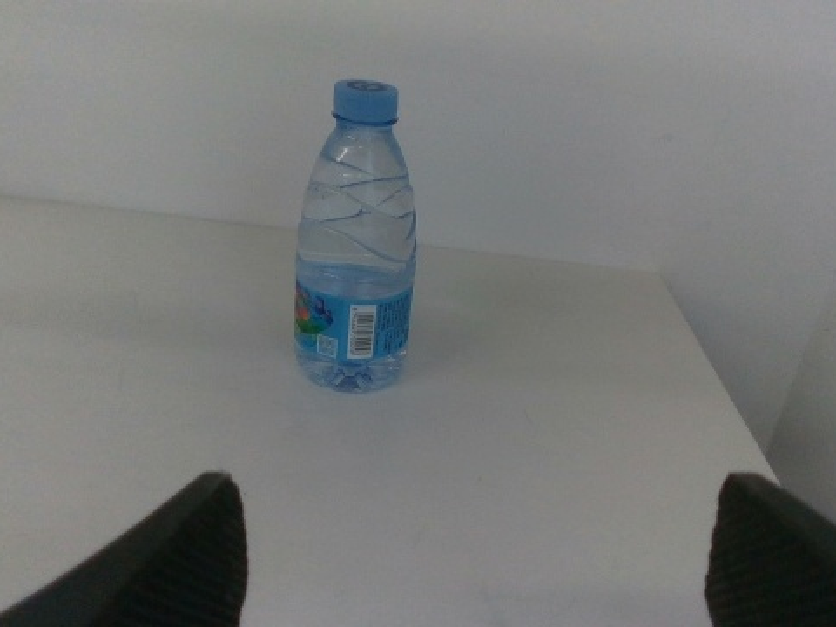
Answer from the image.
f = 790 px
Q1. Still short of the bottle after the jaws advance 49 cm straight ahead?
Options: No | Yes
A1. No

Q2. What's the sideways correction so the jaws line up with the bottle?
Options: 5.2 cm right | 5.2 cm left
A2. 5.2 cm left

